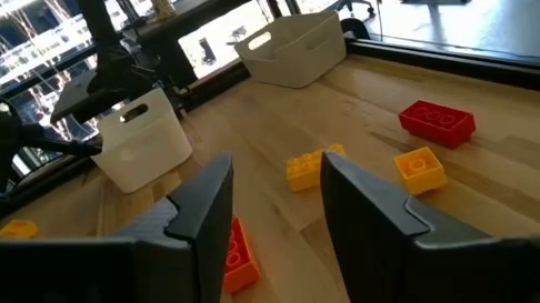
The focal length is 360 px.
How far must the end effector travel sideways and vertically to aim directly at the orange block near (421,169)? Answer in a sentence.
To line the gripper up with the orange block near (421,169), it should move 13.6 centimeters to the right and 10.2 centimeters down.
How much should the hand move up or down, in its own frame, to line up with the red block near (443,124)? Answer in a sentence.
The TCP, moving up or down in the gripper's frame to center on the red block near (443,124), needs to go 8.1 centimeters down.
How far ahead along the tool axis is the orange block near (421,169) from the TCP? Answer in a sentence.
Looking down the gripper's axis, the fingertips are behind the orange block near (421,169) by 16.9 centimeters.
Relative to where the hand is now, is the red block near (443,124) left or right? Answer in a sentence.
For alignment with the red block near (443,124), the direction of travel is right.
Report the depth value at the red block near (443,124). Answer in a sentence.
The red block near (443,124) sits 33.9 centimeters from the camera.
